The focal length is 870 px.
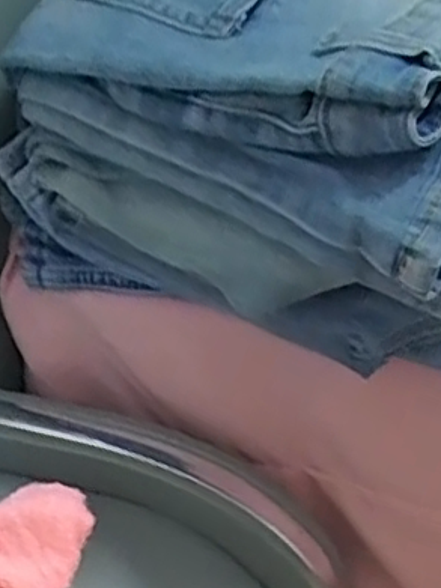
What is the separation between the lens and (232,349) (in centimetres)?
46.7

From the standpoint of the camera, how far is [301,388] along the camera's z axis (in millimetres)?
464

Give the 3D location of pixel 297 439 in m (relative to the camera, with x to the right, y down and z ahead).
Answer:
(0.043, 0.083, 0.487)

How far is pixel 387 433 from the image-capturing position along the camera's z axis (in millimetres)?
458

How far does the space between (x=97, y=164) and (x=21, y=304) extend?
0.126 meters

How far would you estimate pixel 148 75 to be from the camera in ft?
1.234

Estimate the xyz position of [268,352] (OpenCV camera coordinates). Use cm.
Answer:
(2.5, 3.1, 45.8)

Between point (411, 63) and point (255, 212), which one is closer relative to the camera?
point (411, 63)

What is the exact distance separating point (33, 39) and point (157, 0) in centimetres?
6.4

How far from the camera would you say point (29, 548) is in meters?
0.396

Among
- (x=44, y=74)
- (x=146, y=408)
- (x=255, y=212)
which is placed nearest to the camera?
(x=255, y=212)

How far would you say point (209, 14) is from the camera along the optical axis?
0.384 meters

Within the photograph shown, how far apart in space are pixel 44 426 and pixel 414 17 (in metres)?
0.286

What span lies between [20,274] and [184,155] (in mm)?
164

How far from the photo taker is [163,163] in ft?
1.292

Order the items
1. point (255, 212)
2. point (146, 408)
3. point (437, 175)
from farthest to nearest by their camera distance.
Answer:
point (146, 408)
point (255, 212)
point (437, 175)

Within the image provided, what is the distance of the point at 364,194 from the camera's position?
321 millimetres

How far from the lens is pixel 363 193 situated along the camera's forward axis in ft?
1.057

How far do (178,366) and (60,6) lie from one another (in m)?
0.190

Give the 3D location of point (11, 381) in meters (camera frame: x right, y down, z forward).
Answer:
(-0.124, 0.053, 0.531)

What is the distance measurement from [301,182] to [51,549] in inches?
7.88

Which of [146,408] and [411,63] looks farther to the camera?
[146,408]

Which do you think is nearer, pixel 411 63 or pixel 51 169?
pixel 411 63
